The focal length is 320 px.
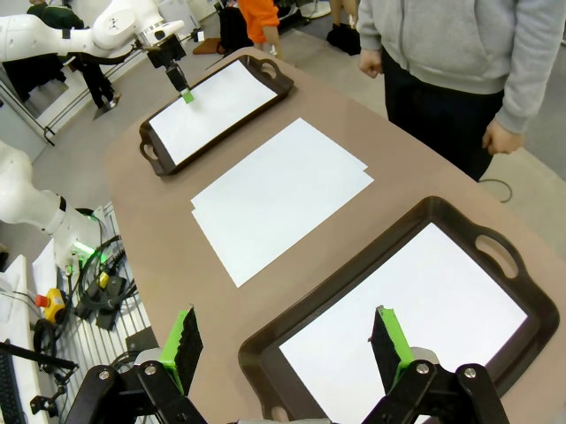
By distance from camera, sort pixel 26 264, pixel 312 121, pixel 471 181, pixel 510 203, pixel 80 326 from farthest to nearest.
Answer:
1. pixel 510 203
2. pixel 26 264
3. pixel 80 326
4. pixel 312 121
5. pixel 471 181

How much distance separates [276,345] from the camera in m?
0.439

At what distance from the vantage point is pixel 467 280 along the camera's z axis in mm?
401

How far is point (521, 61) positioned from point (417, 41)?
21.6 cm

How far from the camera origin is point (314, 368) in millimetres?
408

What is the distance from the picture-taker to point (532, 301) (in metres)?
0.341

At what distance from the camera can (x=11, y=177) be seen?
577 millimetres

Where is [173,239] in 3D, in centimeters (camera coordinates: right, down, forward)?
(-22.0, 3.7, 61.2)

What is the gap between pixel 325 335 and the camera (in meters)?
0.428

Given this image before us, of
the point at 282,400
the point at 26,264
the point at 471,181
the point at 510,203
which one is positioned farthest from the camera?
the point at 510,203

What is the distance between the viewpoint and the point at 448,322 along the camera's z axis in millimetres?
382

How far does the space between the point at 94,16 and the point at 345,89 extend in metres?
3.442

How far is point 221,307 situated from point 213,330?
0.133 feet

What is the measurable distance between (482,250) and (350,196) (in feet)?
0.778

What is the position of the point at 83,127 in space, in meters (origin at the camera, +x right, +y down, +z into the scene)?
(-2.470, -1.156, 3.278)

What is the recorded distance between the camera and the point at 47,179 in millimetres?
2973

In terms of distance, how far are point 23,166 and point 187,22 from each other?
12.596 ft

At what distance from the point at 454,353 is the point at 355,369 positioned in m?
0.137

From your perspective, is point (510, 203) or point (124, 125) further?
point (124, 125)

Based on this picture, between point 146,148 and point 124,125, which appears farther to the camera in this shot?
point 124,125

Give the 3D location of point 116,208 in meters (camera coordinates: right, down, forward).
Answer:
(-0.422, -0.034, 0.728)

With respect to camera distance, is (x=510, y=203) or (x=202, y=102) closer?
(x=202, y=102)

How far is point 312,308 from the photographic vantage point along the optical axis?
17.56 inches
